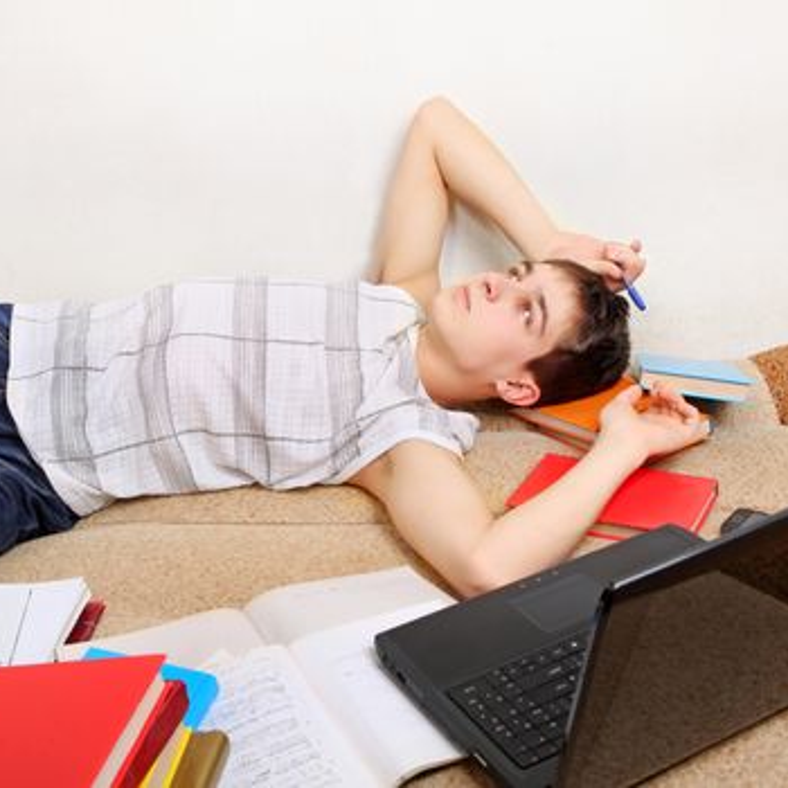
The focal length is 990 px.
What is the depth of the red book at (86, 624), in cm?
117.6
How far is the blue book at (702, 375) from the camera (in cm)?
145.5
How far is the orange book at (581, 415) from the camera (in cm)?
150.8
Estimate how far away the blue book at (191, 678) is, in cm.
98.3
